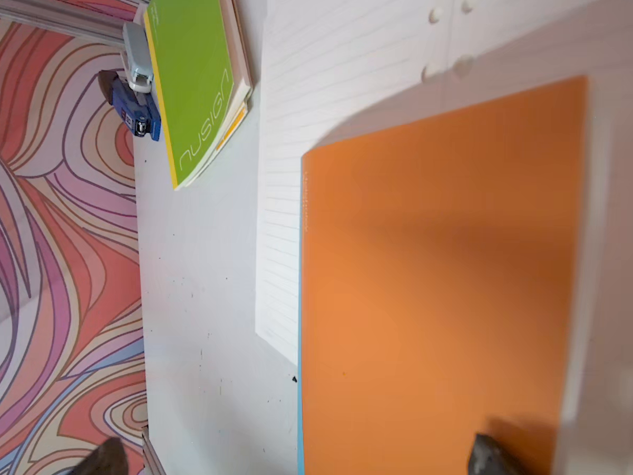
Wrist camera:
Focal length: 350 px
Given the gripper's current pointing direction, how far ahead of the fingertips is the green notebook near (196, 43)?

That'd be 29.9 centimetres.

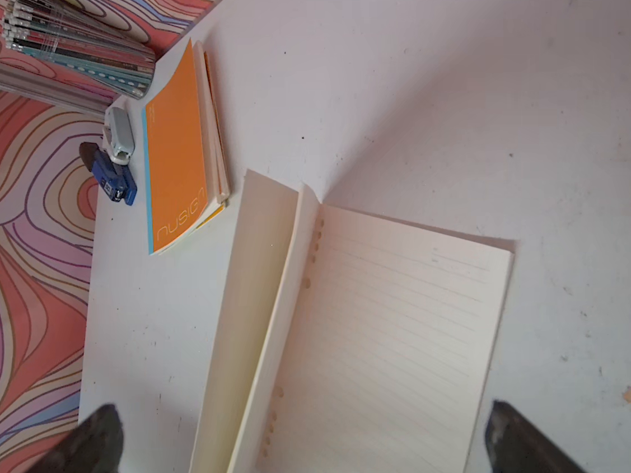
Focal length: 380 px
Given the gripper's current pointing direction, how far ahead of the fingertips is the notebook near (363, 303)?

That'd be 15.5 centimetres.

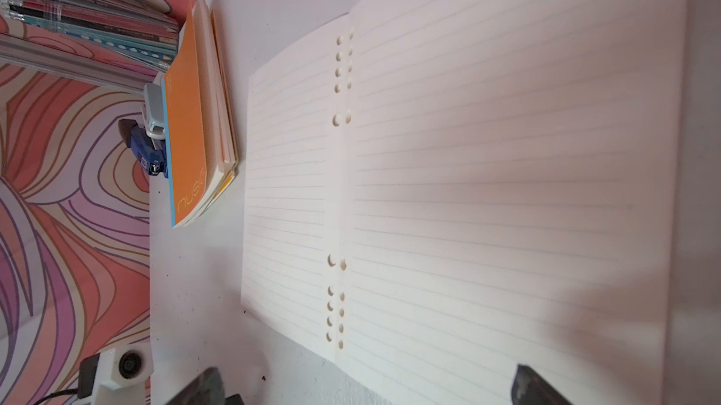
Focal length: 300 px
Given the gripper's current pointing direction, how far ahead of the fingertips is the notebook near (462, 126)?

That'd be 7.7 centimetres.

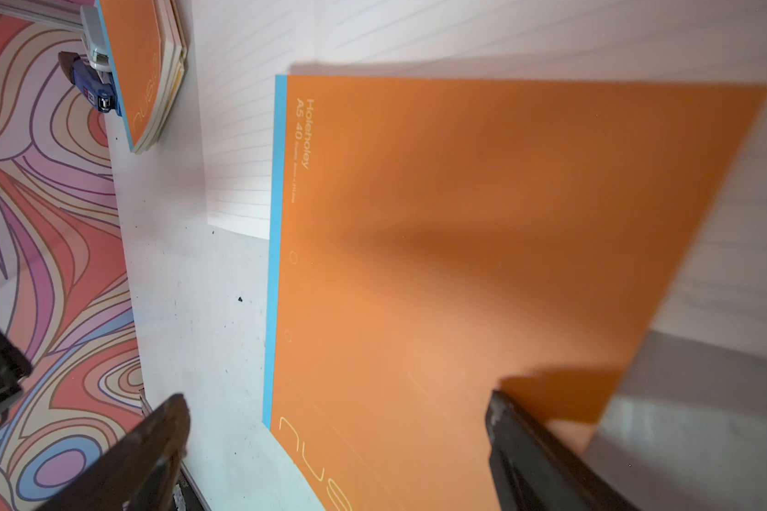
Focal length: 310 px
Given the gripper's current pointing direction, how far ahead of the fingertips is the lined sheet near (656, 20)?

That'd be 1.6 centimetres.

